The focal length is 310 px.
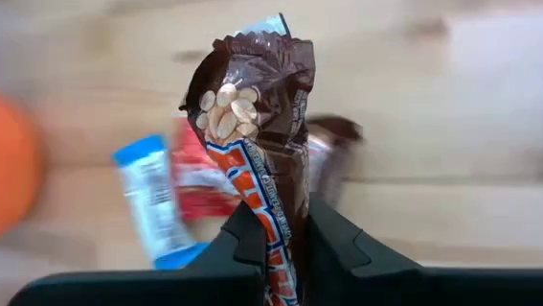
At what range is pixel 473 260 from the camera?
167 mm

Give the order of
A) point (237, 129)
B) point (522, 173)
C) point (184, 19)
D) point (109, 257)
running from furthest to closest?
point (109, 257)
point (184, 19)
point (522, 173)
point (237, 129)

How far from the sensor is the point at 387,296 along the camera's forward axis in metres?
0.044

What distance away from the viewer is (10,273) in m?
0.263

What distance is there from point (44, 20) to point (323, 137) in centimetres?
24.5

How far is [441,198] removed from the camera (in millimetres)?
170

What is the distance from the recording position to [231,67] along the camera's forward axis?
0.074 m

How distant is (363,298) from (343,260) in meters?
0.011

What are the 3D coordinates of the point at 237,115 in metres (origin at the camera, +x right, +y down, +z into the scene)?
(-0.008, -0.009, 0.072)

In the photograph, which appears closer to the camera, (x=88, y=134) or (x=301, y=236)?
(x=301, y=236)

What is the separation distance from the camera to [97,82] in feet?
0.759

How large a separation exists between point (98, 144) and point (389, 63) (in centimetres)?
21.1

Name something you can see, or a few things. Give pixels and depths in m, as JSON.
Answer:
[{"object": "dark brown candy bar", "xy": [256, 110], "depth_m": 0.072}]

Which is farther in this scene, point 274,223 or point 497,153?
point 497,153

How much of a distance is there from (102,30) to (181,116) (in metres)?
0.095

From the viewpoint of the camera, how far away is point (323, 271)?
7.2cm

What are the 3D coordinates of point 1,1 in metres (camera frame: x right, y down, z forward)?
(-0.231, -0.129, 0.257)

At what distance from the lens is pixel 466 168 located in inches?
6.56
